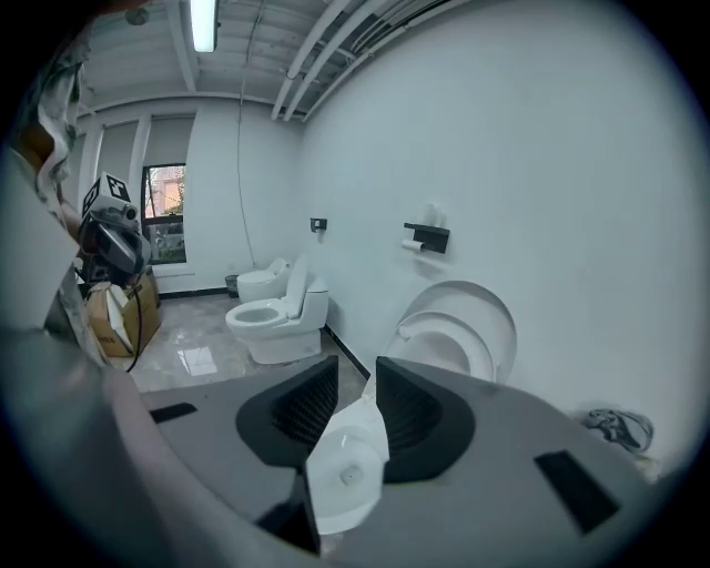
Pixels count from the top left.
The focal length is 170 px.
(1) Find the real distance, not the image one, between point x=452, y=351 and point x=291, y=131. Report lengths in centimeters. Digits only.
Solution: 301.2
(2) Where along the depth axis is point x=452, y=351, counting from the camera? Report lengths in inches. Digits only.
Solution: 17.5
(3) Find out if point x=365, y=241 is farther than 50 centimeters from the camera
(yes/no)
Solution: Yes
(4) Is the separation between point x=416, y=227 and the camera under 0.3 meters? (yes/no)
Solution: No
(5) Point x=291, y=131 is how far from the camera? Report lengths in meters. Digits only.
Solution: 1.895
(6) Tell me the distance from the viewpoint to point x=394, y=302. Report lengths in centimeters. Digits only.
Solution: 93.4
